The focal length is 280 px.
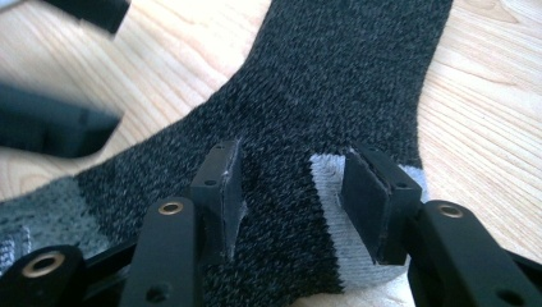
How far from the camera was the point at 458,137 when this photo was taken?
0.148 meters

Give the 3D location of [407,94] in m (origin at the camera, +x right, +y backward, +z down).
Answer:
(0.075, -0.153, -0.033)

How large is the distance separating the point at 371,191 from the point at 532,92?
0.157 meters

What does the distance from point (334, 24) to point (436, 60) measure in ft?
0.227

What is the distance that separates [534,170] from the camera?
14.0cm

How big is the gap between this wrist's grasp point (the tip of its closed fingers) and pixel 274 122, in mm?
30

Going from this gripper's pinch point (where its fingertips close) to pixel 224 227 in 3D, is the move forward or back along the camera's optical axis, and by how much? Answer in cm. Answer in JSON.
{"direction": "back", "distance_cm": 3.7}

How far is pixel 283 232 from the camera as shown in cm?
10.0

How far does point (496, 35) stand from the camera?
0.614 feet

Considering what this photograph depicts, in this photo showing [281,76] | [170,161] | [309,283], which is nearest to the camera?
[309,283]

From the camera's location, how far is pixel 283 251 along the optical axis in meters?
0.097

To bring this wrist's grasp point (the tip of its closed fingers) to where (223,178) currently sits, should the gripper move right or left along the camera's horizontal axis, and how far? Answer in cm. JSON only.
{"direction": "left", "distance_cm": 2.2}

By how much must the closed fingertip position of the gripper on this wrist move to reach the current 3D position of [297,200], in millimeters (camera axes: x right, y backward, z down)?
(1, 5, 12)

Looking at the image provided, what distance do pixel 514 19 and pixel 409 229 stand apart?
216 mm

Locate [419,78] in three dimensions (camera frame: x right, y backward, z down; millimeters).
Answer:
(87, -161, -43)

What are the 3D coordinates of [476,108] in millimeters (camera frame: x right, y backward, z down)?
(117, -157, -26)

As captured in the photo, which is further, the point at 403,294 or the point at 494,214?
the point at 494,214

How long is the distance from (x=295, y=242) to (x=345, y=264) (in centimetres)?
1.9

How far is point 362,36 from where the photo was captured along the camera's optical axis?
0.558 ft

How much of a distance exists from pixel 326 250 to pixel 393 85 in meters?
0.104

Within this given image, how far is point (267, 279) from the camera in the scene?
0.094 meters

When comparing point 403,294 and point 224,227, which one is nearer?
point 224,227

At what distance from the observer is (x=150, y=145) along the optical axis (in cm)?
12.1

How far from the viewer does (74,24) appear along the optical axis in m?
0.186

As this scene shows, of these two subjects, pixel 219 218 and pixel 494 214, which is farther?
pixel 494 214

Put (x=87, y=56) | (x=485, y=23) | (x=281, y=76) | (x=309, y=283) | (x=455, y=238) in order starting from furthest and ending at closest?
(x=485, y=23) → (x=87, y=56) → (x=281, y=76) → (x=309, y=283) → (x=455, y=238)
